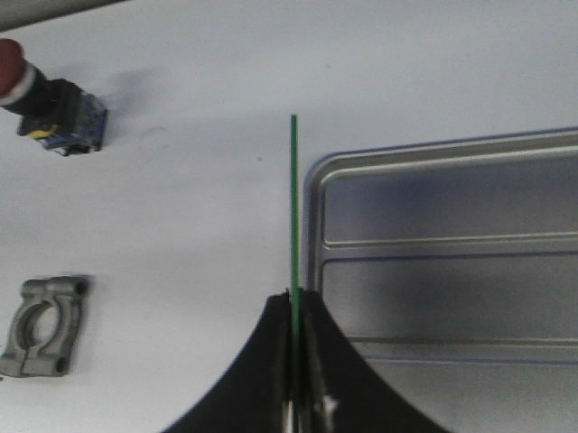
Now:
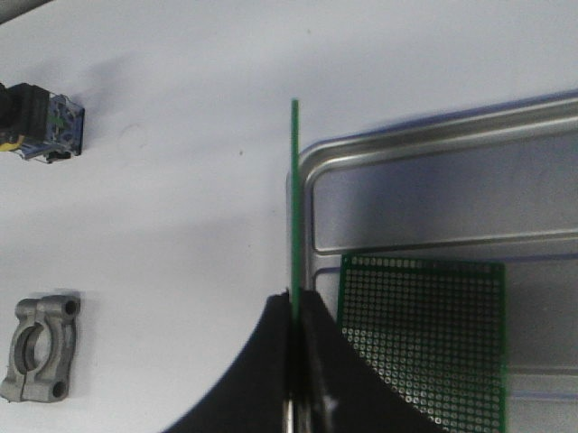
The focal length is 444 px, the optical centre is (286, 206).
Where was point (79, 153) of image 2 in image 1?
[98, 149]
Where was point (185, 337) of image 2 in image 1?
[196, 318]
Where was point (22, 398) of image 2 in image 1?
[22, 372]
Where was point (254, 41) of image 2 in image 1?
[276, 67]
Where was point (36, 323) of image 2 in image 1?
[44, 301]
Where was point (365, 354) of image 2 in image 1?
[366, 332]
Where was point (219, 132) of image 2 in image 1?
[239, 140]
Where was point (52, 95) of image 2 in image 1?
[84, 93]
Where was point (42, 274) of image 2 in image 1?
[50, 258]
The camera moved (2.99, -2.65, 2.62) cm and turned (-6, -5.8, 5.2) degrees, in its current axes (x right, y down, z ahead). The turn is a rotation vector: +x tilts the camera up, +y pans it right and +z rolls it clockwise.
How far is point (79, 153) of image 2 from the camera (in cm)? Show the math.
Same point in image 1: (98, 149)
Lens distortion: small
Corrected for the turn = (98, 149) rotated by (6, 5.8, -5.2) degrees = (140, 119)
Parallax in x = 140 - 79 = 61 px
Pixels from centre = 140 - 286 = -146 px
Depth = (focal length · move right - pixels from centre · move ahead) / parallax = (444 · 2.99 - (-146) · 2.62) / 61 = (1327.56 - (-382.52)) / 61 = 1710.08 / 61 = 28.0 cm
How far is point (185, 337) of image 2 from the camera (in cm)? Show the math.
Same point in image 1: (196, 318)
Lens distortion: small
Corrected for the turn = (196, 318) rotated by (6, 5.8, -5.2) degrees = (251, 274)
Parallax in x = 251 - 185 = 66 px
Pixels from centre = 251 - 286 = -35 px
Depth = (focal length · move right - pixels from centre · move ahead) / parallax = (444 · 2.99 - (-35) · 2.62) / 66 = (1327.56 - (-91.7)) / 66 = 1419.26 / 66 = 21.5 cm
